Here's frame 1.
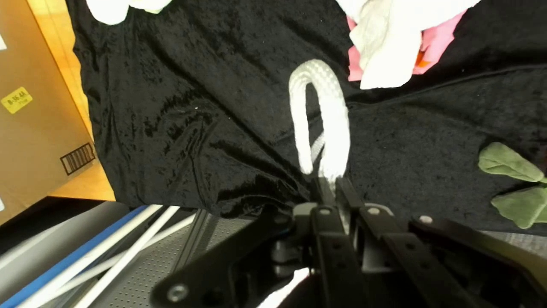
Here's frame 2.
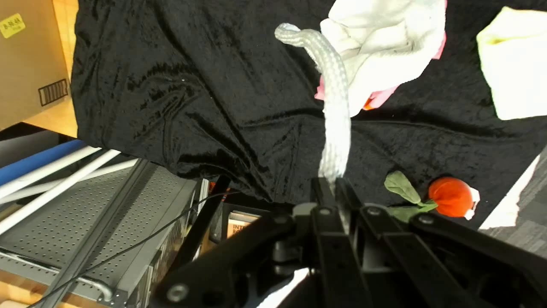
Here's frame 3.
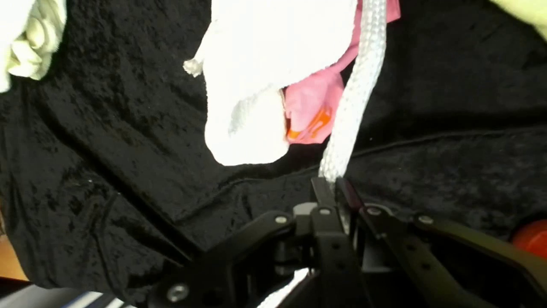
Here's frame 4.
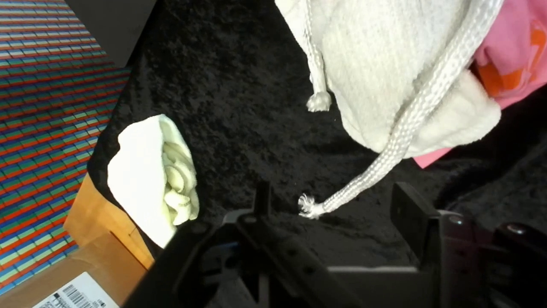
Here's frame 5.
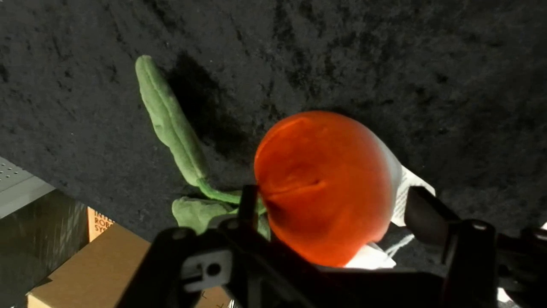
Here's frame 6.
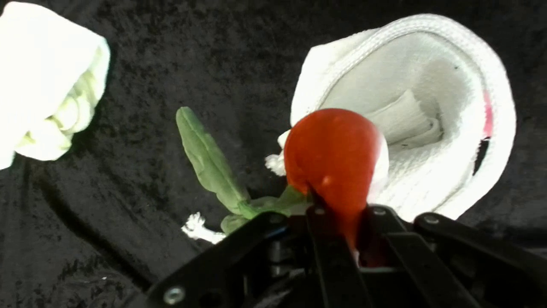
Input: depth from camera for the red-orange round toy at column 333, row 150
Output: Approximately 15.0 centimetres.
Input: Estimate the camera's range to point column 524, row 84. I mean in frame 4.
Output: Approximately 18.0 centimetres.
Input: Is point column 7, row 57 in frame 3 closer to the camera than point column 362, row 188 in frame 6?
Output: No.
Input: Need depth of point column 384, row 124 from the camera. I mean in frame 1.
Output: Approximately 51.5 centimetres.
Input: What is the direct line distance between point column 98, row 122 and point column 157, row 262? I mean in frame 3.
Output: Approximately 24.0 centimetres.
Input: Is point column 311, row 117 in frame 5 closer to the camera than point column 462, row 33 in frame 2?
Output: Yes.
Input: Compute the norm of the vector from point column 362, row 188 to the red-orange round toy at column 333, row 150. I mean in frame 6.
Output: Approximately 2.3 centimetres.
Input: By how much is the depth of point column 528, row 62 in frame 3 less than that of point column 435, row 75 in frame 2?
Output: 28.2 centimetres.
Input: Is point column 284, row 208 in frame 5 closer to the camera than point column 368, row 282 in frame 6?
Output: No.
